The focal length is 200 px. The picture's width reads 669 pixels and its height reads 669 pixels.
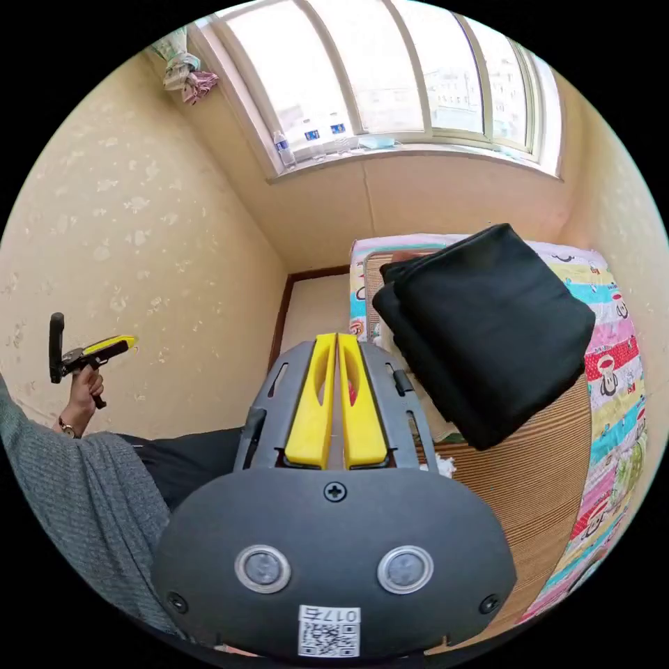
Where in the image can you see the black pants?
(495, 334)

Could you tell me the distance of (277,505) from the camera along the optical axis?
0.041m

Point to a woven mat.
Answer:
[550,474]
